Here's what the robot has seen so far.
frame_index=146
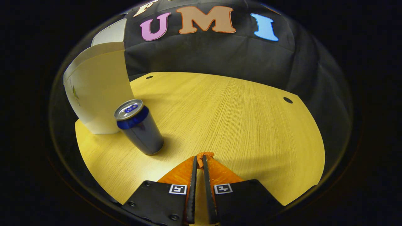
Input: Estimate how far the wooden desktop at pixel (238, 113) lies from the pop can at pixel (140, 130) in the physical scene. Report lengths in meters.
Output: 0.235 m
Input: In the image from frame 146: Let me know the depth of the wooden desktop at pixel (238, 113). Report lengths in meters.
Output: 0.261 m
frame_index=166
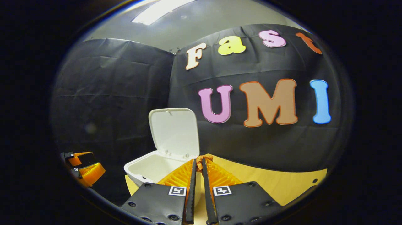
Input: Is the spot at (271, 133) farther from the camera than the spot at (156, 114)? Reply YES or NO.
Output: YES
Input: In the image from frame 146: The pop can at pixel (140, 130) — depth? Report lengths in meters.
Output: 0.128 m
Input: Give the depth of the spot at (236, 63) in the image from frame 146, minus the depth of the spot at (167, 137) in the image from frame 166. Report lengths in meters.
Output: 0.138 m
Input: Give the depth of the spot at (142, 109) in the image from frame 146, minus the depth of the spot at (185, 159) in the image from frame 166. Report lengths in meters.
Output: -0.163 m
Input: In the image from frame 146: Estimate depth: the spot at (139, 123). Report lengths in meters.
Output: 0.121 m
